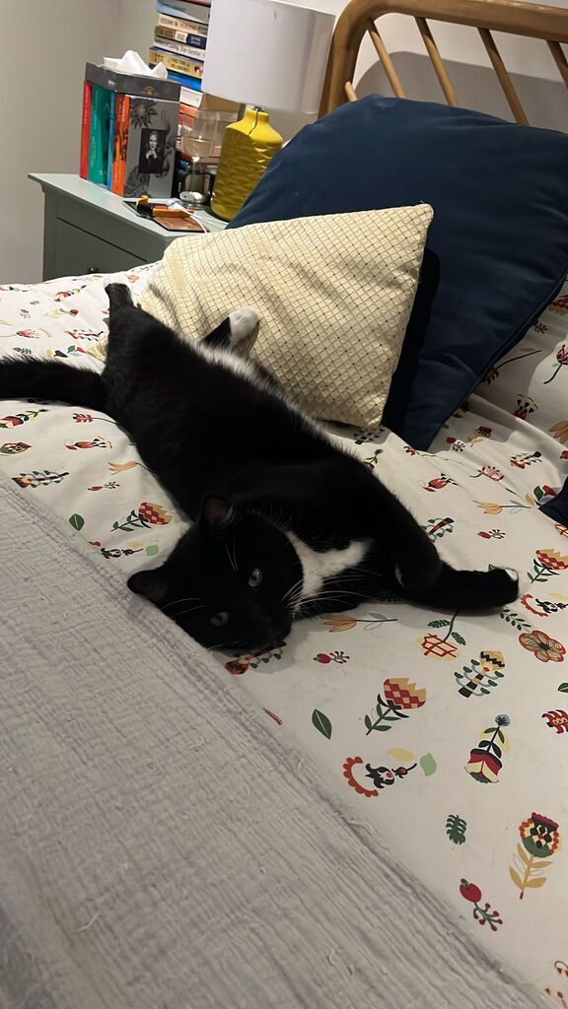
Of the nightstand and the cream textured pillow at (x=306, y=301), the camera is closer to the cream textured pillow.
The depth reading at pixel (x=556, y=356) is 1.54 m.
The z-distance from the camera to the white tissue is 2.14 m.
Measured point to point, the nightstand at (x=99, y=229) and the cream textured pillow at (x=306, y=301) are 0.79 m apart.
